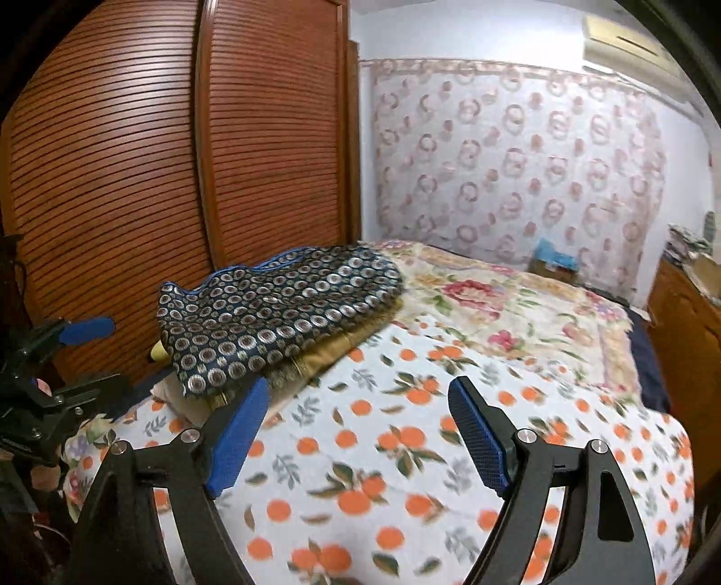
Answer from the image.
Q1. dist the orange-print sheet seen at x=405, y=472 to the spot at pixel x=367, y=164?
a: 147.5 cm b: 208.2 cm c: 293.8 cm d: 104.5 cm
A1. b

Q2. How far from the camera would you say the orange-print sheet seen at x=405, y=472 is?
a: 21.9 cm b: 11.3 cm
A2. a

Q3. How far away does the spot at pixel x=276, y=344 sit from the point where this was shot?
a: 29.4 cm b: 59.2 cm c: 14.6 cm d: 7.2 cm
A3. a

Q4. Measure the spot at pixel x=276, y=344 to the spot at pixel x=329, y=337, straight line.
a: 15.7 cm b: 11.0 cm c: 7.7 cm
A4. c

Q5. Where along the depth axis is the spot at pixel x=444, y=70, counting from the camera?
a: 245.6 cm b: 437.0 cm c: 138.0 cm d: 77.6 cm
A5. c

